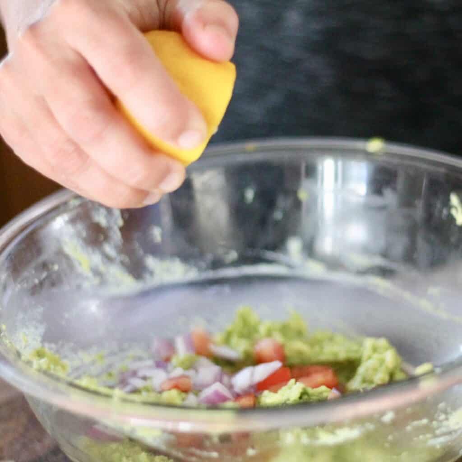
front-most of the diced red onion located at column 253, row 376, the spot at column 352, row 34 - the diced red onion located at column 253, row 376
the yellow lemon located at column 192, row 85 camera depth - 0.42 metres
the spot at column 163, row 218 distance from lens - 0.61 metres
measured depth of the diced tomato located at column 321, row 379 - 0.53 metres
